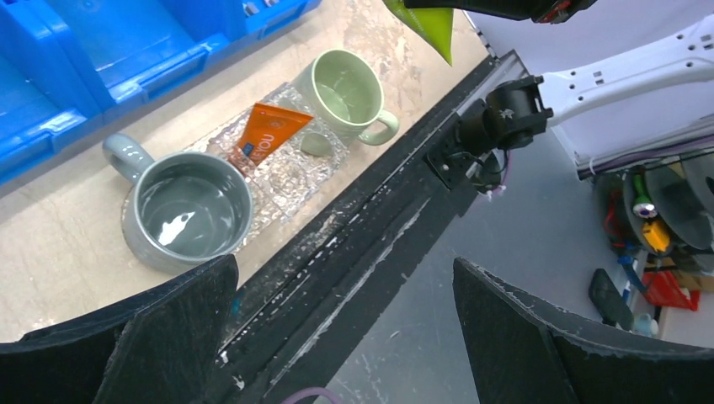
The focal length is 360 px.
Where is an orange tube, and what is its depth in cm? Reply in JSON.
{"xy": [276, 122], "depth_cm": 28.6}
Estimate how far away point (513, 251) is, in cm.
60.9
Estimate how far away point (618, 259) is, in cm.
78.9
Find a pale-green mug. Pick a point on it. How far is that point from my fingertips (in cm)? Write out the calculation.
Where the fingertips would meet: at (343, 263), depth ~ 14.8 cm
Pale-green mug: at (338, 86), depth ~ 44.6 cm
Forward = object depth - fingertip depth = 44.6 - 14.8 = 29.8 cm
Right of the fingertips ~ -2.2 cm
Down from the fingertips ~ -16.9 cm
Distance = sqrt(forward**2 + right**2 + down**2) = sqrt(29.8**2 + (-2.2)**2 + (-16.9)**2) = 34.3 cm
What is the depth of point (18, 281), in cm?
28.8
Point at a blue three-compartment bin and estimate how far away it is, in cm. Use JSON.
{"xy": [135, 59], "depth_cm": 36.6}
